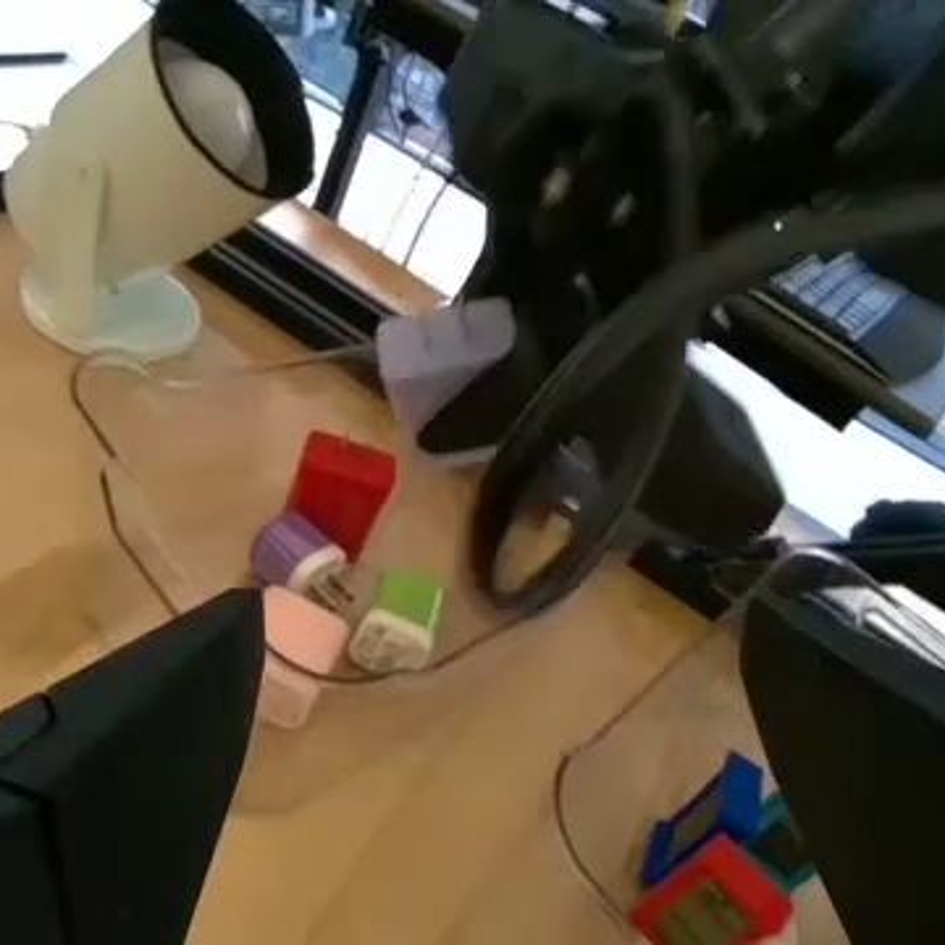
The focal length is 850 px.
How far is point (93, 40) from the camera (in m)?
2.97
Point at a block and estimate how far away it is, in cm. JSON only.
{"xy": [303, 628], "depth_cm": 35.8}
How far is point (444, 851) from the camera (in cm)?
34.1
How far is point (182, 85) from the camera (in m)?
0.41
